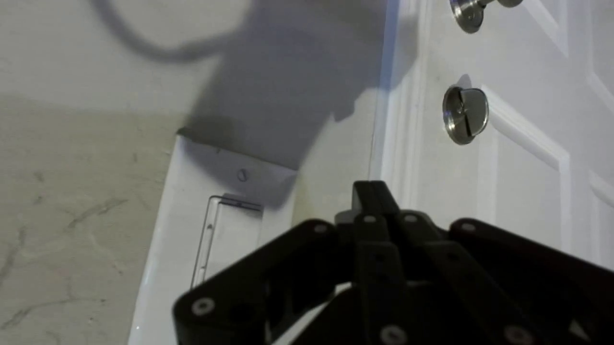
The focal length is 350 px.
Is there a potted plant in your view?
No, I don't see a potted plant.
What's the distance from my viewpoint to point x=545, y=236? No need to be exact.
The camera is 50 cm from point x=545, y=236.
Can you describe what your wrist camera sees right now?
I see a white rocker-style switch plate on a pale, scuffed wall, beside a white paneled door with metal hardware. My black gripper reaches in from the bottom of the view. A dark shadow falls across the wall and the top of the plate.
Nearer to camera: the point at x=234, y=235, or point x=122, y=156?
Looks like point x=122, y=156.
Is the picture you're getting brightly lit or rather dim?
Rather dim, with a strong shadow
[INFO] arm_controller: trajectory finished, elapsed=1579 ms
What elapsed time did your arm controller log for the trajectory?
1579 ms
